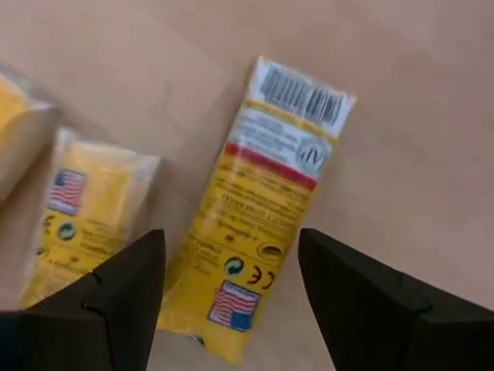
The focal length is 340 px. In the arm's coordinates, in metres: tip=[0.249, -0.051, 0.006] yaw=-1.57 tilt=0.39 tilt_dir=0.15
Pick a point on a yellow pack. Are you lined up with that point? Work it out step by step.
Yellow pack: pixel (225, 265)
Where the gripper would land: (230, 241)
Gap right in the picture: about -0.002 m
Gap up in the picture: about -0.006 m
Picture right, in the arm's axes = (cos(yaw), sin(yaw)) = (cos(-1.57), sin(-1.57)) = (0.001, -1.000)
Picture up, in the arm's axes = (-sin(yaw), cos(yaw)) = (1.000, 0.001)
Move = gap right * picture right + gap up * picture up = -0.002 * (0.001, -1.000) + (-0.006) * (1.000, 0.001) = (-0.006, 0.002) m
New position = tip + move = (0.249, -0.051) + (-0.006, 0.002) = (0.243, -0.049) m
Length of the move = sqrt((-0.006)^2 + 0.002^2) = 0.006 m
Lined up (within 0.02 m)? 0.006 < 0.02, so yes
